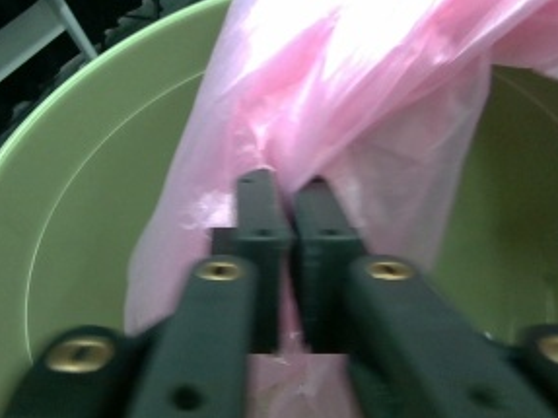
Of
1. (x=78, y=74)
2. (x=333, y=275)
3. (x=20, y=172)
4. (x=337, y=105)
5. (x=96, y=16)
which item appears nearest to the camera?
(x=333, y=275)

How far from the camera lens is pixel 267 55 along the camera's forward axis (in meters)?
0.120

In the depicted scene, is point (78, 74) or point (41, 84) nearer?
point (78, 74)

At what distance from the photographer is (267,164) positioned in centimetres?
11.5

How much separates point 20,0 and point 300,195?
2078 mm

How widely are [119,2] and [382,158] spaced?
7.225 ft

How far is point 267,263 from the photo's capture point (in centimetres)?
8.0

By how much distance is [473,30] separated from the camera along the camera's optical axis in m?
0.104

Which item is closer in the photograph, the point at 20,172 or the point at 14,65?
the point at 20,172

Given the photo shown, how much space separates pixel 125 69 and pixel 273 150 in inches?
4.85

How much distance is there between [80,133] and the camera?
0.191 metres

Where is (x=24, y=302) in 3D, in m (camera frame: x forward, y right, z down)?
(0.154, -0.097, 0.036)

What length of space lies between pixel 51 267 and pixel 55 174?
0.137 ft

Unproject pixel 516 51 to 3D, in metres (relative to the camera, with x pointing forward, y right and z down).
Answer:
(0.116, 0.063, -0.042)

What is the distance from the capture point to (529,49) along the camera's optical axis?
115 millimetres

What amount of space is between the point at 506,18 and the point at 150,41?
0.509 feet

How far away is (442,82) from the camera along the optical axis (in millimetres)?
109

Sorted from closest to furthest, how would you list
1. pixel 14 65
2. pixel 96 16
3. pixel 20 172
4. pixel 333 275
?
pixel 333 275 → pixel 20 172 → pixel 14 65 → pixel 96 16

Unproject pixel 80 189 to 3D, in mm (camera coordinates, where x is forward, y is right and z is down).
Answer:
(192, -94, -9)

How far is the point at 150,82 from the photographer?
0.208 m

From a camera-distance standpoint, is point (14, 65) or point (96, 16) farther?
point (96, 16)

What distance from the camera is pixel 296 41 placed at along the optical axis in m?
0.118

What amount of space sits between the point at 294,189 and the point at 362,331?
1.66 inches
